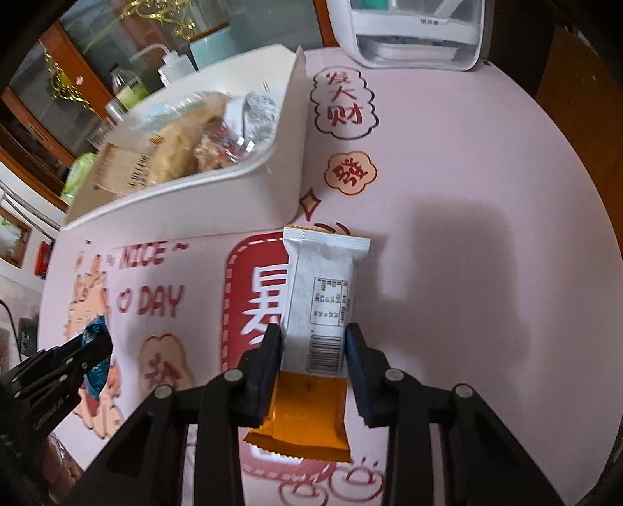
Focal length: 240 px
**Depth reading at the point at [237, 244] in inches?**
That's 8.1 inches.

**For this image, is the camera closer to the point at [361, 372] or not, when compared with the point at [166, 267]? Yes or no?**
Yes

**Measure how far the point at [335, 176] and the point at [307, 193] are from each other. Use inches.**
1.2 inches

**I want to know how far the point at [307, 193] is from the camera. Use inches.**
I'd estimate 8.3 inches.

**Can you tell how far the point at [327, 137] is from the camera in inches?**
Roughly 9.2 inches.

